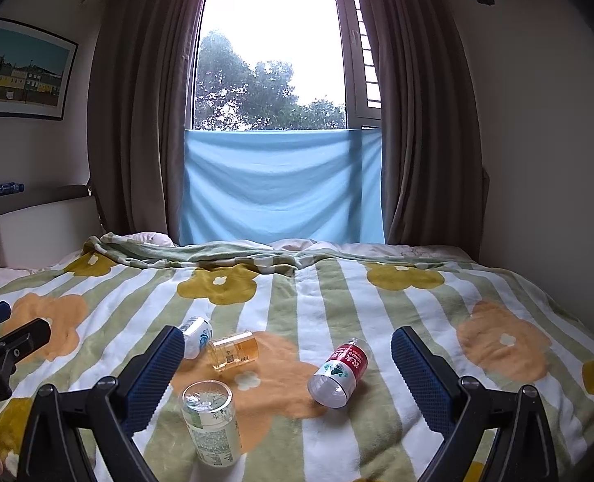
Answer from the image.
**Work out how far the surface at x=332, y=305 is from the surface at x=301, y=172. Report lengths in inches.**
I get 33.3 in.

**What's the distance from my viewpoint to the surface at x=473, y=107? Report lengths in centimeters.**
Its depth is about 94.6 cm.

